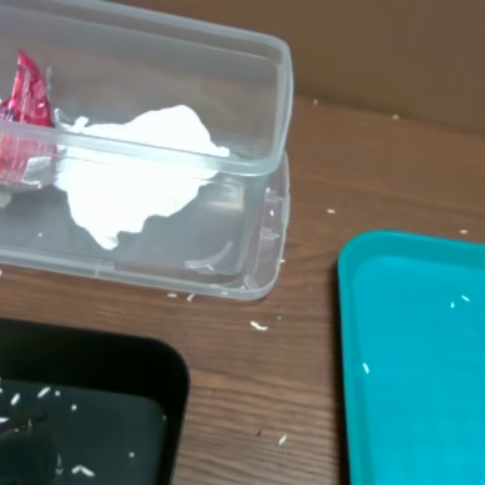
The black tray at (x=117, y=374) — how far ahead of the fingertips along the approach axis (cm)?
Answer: 12.8 cm.
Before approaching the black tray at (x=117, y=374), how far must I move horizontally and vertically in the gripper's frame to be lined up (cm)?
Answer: Left by 8.8 cm and down by 8.7 cm.
